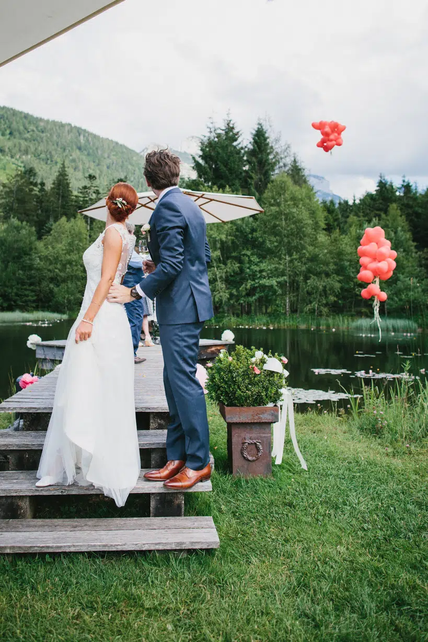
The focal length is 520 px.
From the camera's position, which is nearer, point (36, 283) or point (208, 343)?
point (208, 343)

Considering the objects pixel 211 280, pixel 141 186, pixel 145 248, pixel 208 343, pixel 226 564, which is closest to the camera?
pixel 226 564

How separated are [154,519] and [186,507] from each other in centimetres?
46

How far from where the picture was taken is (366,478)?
144 inches

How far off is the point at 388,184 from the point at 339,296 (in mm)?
9589

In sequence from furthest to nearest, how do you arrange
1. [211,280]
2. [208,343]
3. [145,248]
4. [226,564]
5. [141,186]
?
[141,186], [211,280], [208,343], [145,248], [226,564]

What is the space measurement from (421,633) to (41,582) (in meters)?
1.52

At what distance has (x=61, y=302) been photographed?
1286 inches

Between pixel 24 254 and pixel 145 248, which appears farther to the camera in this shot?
pixel 24 254

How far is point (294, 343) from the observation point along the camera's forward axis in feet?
54.4

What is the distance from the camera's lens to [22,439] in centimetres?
301

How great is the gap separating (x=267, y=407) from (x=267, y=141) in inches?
1295

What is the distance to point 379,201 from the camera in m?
33.0

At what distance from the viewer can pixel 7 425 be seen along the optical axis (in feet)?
18.2

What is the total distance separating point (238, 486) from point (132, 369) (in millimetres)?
1163

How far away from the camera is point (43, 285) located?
3322 cm

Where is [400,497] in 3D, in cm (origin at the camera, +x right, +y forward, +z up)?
(119, 327, -112)

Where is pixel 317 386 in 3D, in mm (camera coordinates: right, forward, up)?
(1838, 9156, -1156)

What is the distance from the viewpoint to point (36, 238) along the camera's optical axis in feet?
118

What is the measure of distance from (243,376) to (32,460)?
4.80ft

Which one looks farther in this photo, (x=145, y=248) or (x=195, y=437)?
(x=145, y=248)

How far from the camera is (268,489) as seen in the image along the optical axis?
3.34 meters

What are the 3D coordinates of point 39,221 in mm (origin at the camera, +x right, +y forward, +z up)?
(-13972, 41375, 7993)
